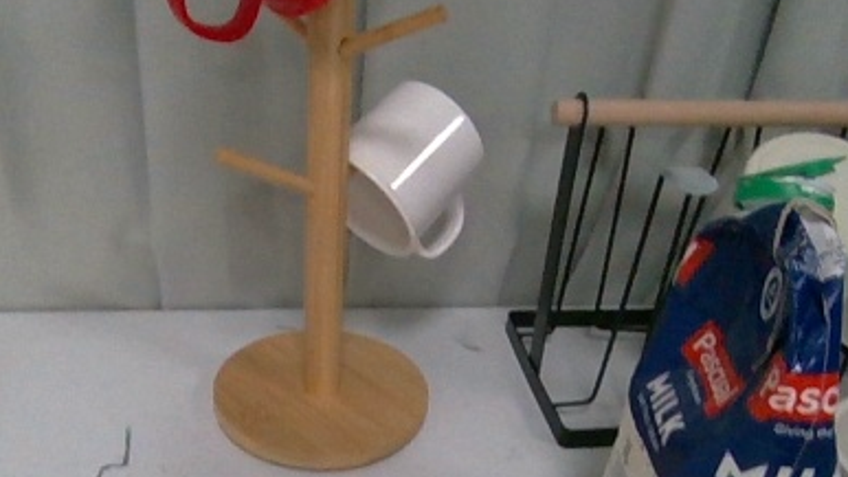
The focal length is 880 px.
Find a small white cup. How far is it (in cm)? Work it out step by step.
Pixel: (414, 148)
Edges: (387, 251), (432, 88)
Span in the image = √((432 − 387)² + (251 − 88)²) = 169 px
Real span ≈ 8.8 cm
Distance = focal length × real span ÷ span in the image = 880 × 8.8 ÷ 169 = 45.8 cm
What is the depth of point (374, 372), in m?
0.523
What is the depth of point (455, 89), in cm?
49.5
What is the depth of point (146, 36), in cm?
46.2
